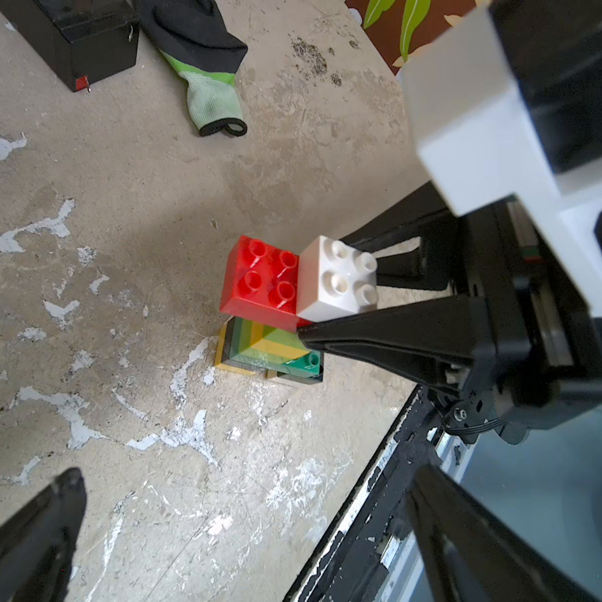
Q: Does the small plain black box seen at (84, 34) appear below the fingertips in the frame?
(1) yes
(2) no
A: (2) no
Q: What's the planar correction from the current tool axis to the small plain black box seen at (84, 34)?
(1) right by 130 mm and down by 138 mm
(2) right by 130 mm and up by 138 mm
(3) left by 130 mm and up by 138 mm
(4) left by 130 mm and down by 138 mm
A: (3) left by 130 mm and up by 138 mm
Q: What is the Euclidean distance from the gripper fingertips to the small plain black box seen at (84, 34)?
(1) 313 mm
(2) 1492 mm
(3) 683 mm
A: (1) 313 mm
